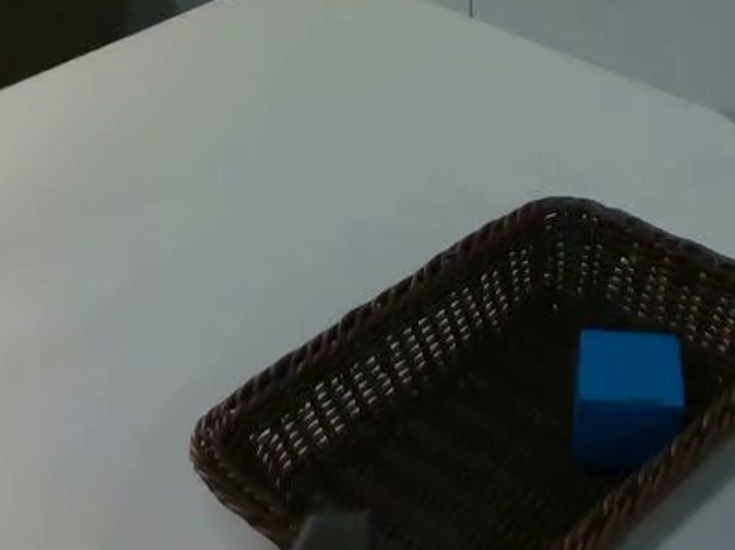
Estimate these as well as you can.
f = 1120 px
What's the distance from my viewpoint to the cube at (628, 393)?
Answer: ~54.3 cm.
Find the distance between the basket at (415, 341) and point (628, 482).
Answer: ~16.3 cm.
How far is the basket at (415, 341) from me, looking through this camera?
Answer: ~62.2 cm.
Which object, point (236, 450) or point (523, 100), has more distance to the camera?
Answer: Point (523, 100).
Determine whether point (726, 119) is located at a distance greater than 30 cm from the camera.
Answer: Yes.
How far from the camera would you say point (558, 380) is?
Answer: ~63.1 cm.
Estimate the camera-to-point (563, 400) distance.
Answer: ~61.9 cm.
